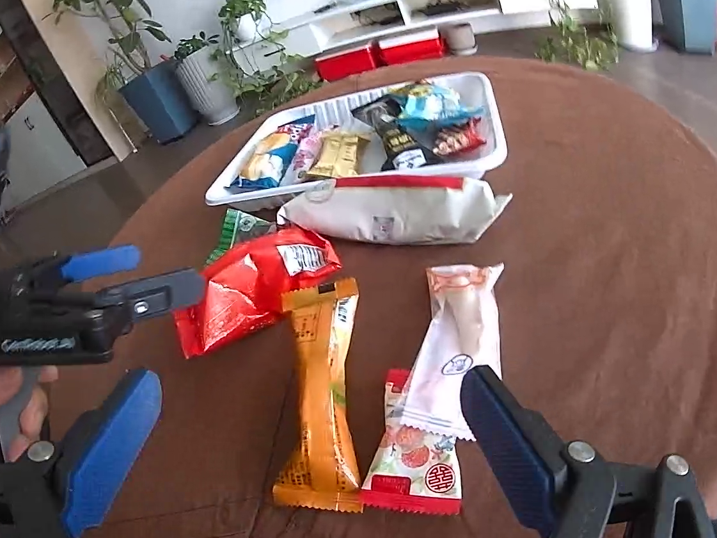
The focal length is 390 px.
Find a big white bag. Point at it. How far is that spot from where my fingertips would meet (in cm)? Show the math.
Where the fingertips would meet: at (314, 367), depth: about 12.9 cm
Big white bag: at (391, 207), depth: about 25.3 cm
Forward = object depth - fingertip depth = 25.3 - 12.9 = 12.4 cm
Right of the fingertips: about 5.1 cm
Down from the fingertips: about -7.1 cm
Distance = sqrt(forward^2 + right^2 + down^2) = sqrt(12.4^2 + 5.1^2 + (-7.1)^2) = 15.2 cm
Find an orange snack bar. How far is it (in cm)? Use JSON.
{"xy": [320, 476], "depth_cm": 15.6}
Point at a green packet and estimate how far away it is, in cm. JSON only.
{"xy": [242, 227], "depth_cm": 32.6}
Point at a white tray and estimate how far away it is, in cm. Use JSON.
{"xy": [472, 86], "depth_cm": 36.5}
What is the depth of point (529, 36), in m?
1.62
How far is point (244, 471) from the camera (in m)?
0.19
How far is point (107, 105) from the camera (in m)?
2.62
